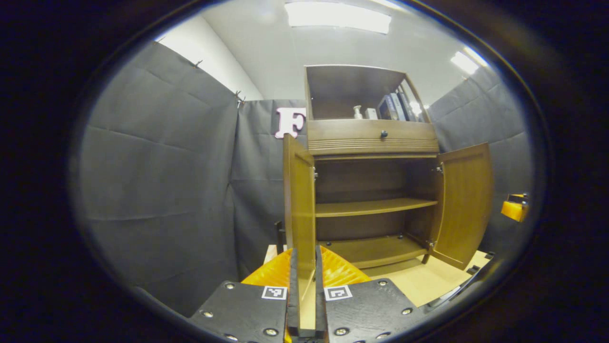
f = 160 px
From the camera's viewpoint, the closer of the brown wooden double-door shoe cabinet at (371,138) and the surface at (397,220) is the brown wooden double-door shoe cabinet at (371,138).
The picture puts the surface at (250,262) at a depth of 1.01m.
The distance from the camera to the surface at (403,207) is 0.52m.
Measured in 3D, the distance from the surface at (353,135) to the surface at (397,220) is 0.74m.
Ranking the surface at (394,99) and the surface at (401,267) by depth, the farther comes out as the surface at (394,99).
The distance of the surface at (394,99) from the brown wooden double-door shoe cabinet at (371,138) is about 0.47m.
The estimated depth of the surface at (353,135) from the camera is 0.56m.
